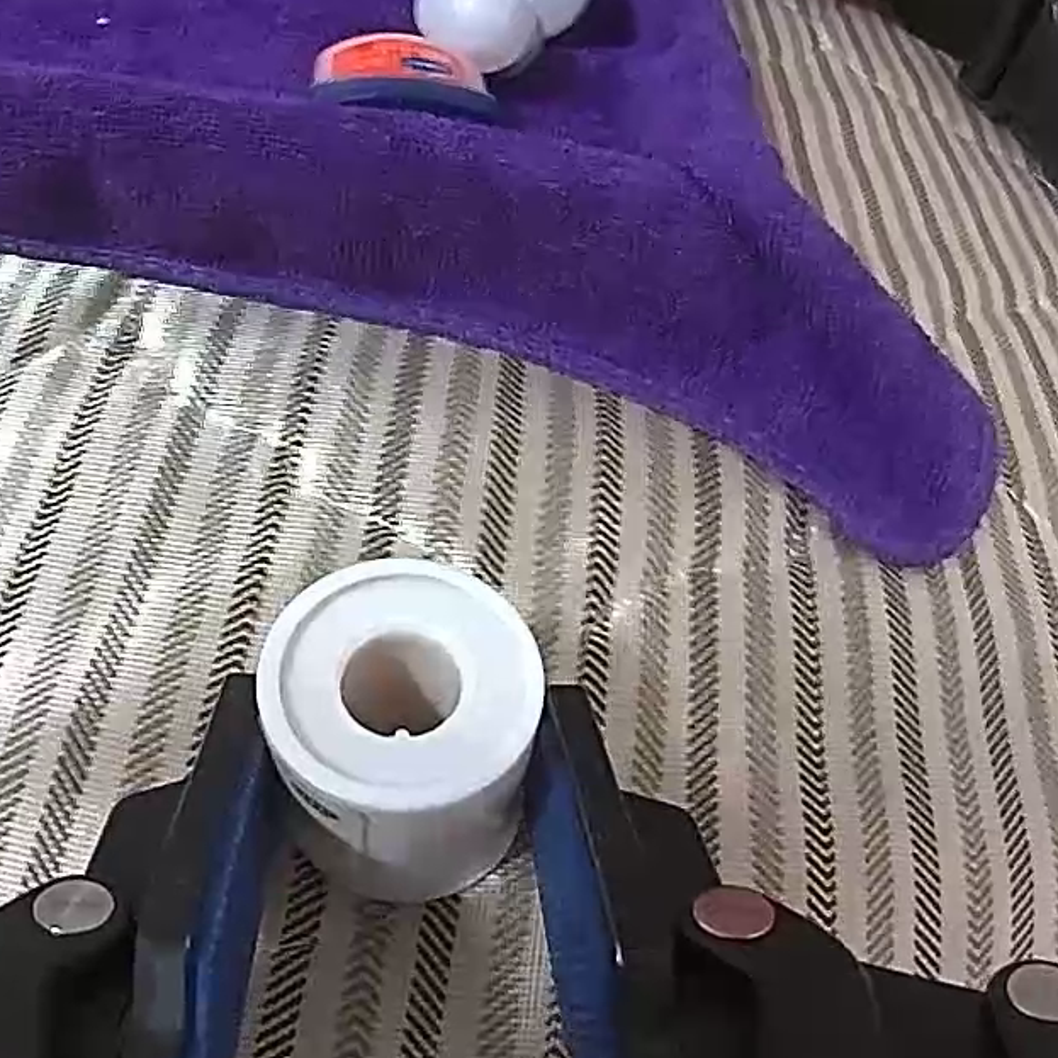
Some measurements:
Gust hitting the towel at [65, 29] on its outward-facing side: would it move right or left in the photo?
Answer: right
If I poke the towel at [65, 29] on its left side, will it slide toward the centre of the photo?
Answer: yes
